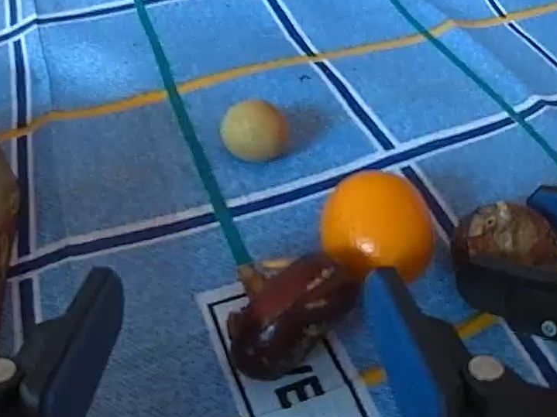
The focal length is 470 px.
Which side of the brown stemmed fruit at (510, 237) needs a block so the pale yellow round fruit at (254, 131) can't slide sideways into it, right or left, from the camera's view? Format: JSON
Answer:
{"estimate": "left"}
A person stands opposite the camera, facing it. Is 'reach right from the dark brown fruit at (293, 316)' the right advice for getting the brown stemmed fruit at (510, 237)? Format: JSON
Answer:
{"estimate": "no"}
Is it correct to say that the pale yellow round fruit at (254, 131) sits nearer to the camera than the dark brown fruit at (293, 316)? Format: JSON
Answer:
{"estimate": "no"}
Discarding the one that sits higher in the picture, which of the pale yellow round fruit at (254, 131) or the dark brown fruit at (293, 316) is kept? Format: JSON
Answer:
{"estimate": "the dark brown fruit"}
